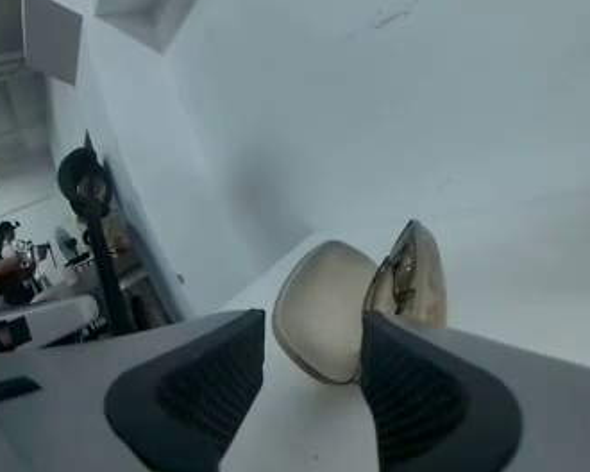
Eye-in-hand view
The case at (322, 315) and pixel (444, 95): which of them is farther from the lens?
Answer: Pixel (444, 95)
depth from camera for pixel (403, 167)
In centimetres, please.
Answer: 36.1 centimetres
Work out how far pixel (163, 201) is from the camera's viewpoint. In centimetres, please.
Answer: 64.2 centimetres
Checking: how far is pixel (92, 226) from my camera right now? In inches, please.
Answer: 22.1 inches
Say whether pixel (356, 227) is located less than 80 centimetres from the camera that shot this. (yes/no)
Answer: Yes
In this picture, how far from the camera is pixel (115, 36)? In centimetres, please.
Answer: 53.4 centimetres
